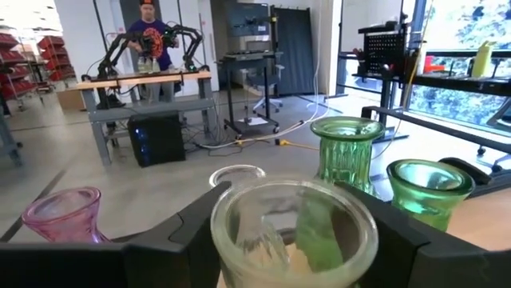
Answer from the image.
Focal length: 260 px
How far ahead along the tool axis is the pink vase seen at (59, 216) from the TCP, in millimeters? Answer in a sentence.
Counting only the direction the gripper points, the pink vase seen at (59, 216) is ahead of the jaw tips by 26mm.
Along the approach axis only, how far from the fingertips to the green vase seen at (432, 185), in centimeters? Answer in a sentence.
Along the tool axis, the green vase seen at (432, 185) sits beyond the tool tip by 1.1cm.
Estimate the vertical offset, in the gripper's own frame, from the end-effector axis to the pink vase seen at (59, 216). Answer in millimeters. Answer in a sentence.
The up/down move of the end effector in its own frame that lines it up with the pink vase seen at (59, 216) is 32mm down.
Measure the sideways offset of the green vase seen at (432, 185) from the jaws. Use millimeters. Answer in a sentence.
For the fingers to line up with the green vase seen at (432, 185), the hand should shift 72mm to the right.
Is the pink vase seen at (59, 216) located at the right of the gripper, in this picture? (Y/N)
N
